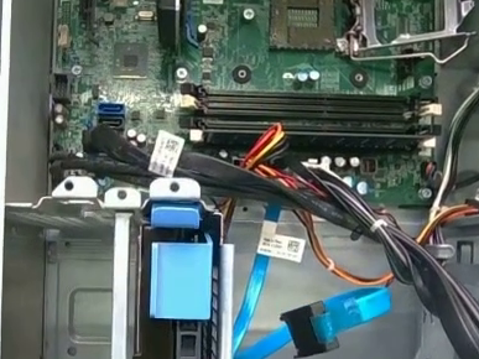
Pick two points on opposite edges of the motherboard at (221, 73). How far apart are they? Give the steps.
Real size ≈ 24.4 cm
Edge pixels: (53, 73), (435, 73)
Size in the image = 435 - 53 = 382 px
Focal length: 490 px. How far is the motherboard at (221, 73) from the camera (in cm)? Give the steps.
Depth = focal length · real size / size in the image = 490 · 24.4 / 382 = 31.3 cm
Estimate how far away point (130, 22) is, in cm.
31.3
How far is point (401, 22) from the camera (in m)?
0.314
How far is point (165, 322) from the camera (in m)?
0.174
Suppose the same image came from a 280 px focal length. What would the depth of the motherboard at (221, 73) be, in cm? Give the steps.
Depth = focal length · real size / size in the image = 280 · 24.4 / 382 = 17.9 cm
